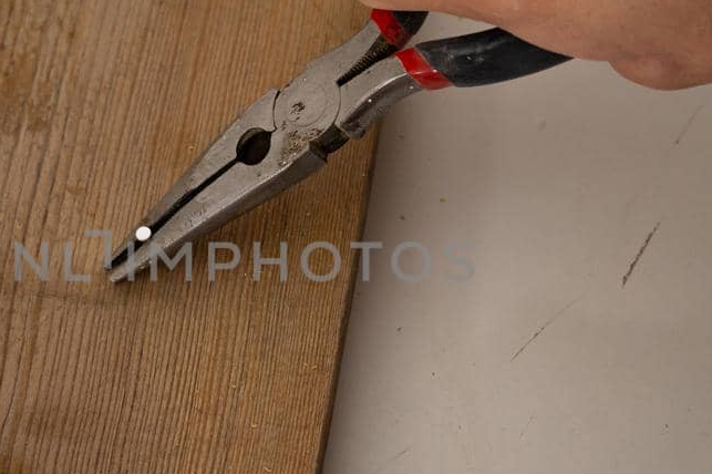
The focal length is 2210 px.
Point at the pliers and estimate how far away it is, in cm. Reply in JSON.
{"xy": [316, 123], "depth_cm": 55.0}
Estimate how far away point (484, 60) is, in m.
0.526
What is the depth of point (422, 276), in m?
0.609
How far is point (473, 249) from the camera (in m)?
0.612
